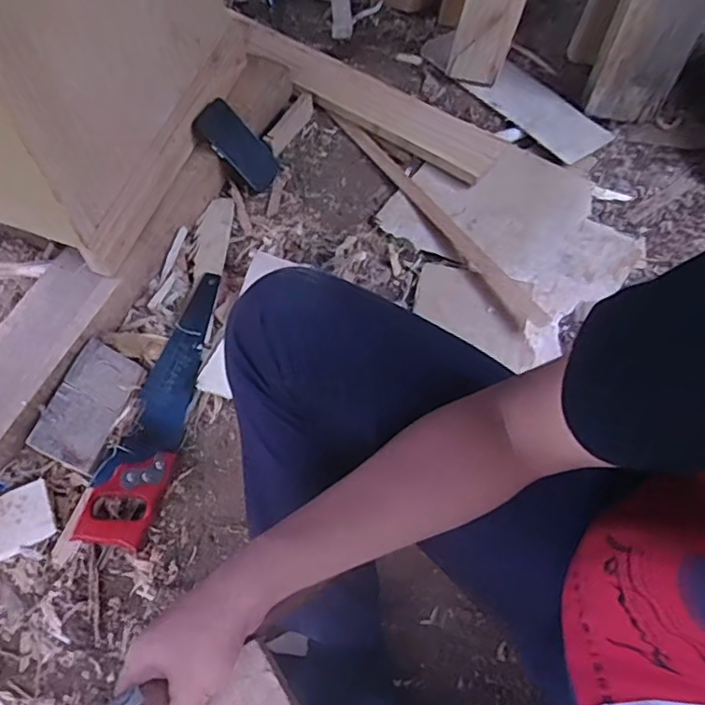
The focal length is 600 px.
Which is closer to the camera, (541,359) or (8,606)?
(8,606)

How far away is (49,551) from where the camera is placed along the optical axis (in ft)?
2.36

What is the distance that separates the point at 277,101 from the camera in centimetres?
106.6

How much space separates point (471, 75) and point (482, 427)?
938mm

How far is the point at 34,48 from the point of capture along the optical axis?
598mm

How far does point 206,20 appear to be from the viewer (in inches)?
35.66

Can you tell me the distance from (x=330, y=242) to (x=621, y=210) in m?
0.47

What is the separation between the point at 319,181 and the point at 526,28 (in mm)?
522

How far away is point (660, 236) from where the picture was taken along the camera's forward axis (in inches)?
39.87

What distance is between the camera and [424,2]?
1192 millimetres

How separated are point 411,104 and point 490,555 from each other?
0.86m

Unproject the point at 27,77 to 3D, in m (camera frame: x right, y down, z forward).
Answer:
(-0.336, -0.282, 0.599)

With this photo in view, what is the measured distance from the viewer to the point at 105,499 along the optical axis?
74.6 cm

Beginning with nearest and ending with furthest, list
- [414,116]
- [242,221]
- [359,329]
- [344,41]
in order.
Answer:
[359,329] < [242,221] < [414,116] < [344,41]

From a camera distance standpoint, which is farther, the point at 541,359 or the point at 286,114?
the point at 286,114

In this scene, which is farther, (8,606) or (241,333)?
(8,606)

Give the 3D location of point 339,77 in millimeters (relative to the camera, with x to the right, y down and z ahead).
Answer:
(-30, -497, 1119)

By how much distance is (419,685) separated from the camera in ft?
2.21

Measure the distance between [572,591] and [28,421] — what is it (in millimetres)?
692

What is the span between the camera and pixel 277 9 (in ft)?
4.14

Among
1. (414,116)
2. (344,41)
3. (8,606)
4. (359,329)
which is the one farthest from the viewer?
(344,41)

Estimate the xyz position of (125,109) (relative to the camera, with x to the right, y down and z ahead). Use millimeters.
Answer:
(-297, -313, 766)

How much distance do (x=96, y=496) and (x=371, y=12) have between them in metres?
1.05
